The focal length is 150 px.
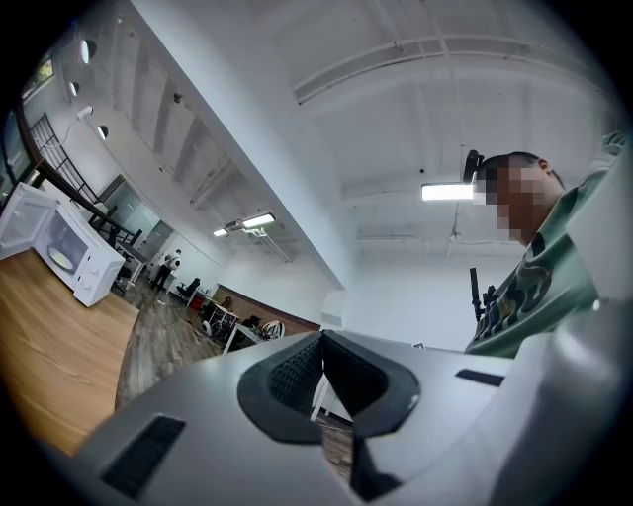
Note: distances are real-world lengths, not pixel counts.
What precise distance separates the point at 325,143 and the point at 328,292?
257.1 centimetres

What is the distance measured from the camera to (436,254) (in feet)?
8.146

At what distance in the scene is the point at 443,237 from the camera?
2.158 meters

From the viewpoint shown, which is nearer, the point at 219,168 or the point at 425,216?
the point at 425,216

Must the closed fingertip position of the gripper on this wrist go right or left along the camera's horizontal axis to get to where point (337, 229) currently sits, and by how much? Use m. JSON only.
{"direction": "right", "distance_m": 0.301}

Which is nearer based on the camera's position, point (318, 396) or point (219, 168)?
point (318, 396)

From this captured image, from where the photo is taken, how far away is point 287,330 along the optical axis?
3131 millimetres

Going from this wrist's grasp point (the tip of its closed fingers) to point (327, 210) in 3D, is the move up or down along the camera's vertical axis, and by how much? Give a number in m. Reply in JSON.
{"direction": "up", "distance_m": 0.735}

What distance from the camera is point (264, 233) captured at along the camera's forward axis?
3.491m

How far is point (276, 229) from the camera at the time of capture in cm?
392.2

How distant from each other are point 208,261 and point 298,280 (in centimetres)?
443.4

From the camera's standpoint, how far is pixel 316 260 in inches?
87.10

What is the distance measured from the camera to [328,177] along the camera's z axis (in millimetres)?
2107

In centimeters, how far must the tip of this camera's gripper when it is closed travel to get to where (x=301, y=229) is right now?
165.3

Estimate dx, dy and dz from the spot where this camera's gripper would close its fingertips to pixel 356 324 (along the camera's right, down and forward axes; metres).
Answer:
(0.657, 1.132, 2.354)

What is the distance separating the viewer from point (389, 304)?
2414mm

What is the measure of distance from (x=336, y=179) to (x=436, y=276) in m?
2.438

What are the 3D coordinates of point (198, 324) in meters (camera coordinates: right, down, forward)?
(-3.427, 1.918, 3.373)

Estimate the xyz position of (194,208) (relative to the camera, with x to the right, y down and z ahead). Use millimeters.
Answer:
(-5058, -2020, 4900)

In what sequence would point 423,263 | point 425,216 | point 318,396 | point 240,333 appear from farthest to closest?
point 240,333 → point 423,263 → point 425,216 → point 318,396

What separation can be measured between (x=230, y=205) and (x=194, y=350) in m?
3.985

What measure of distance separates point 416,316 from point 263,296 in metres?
3.721

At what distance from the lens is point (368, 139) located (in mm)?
1644

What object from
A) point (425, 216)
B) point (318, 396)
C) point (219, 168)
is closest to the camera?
point (318, 396)

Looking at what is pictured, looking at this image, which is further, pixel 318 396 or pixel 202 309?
pixel 202 309

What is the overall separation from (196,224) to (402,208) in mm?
6978

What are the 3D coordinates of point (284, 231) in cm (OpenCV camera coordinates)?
(-91.2, -68.5, 388.4)
